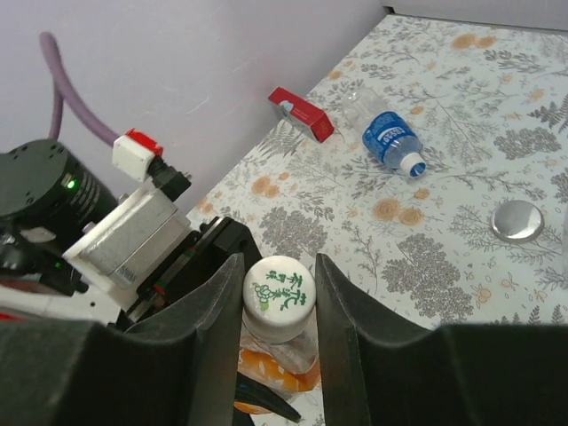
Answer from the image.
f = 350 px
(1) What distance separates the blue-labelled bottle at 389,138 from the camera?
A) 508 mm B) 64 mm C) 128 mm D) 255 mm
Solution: A
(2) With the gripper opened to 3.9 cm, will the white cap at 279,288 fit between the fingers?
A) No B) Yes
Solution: B
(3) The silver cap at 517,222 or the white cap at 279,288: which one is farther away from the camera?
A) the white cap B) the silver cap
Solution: B
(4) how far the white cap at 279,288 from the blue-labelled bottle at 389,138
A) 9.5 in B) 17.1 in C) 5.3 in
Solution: B
